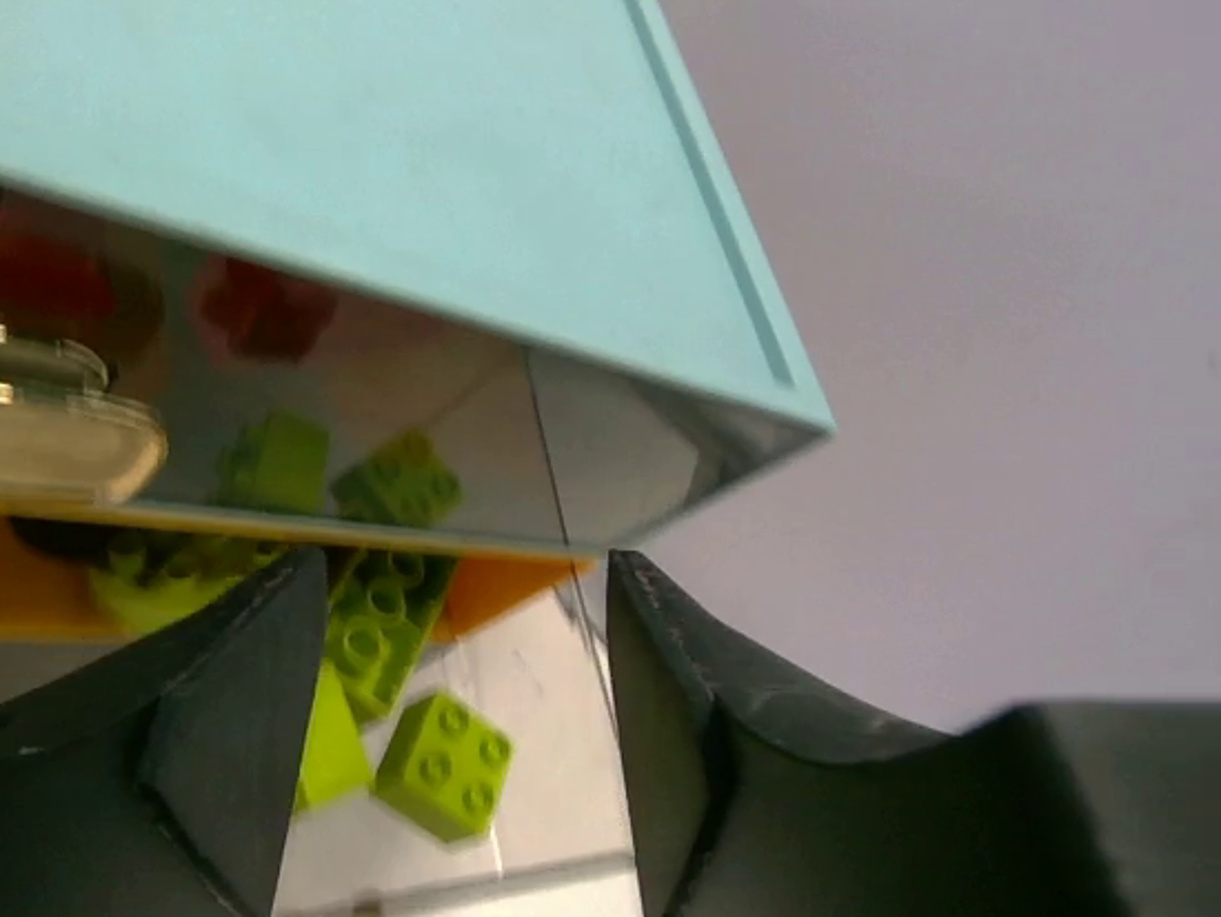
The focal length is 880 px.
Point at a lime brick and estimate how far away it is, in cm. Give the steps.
Pixel: (445, 764)
Edge pixels: (416, 826), (474, 711)
Size in the image = √((474 - 416)² + (826 - 711)²) = 129 px
Actual size ≈ 3.6 cm
Depth = focal length × actual size / size in the image = 880 × 3.6 / 129 = 24.6 cm
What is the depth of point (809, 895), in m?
0.058
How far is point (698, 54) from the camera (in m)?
0.384
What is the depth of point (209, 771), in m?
0.091
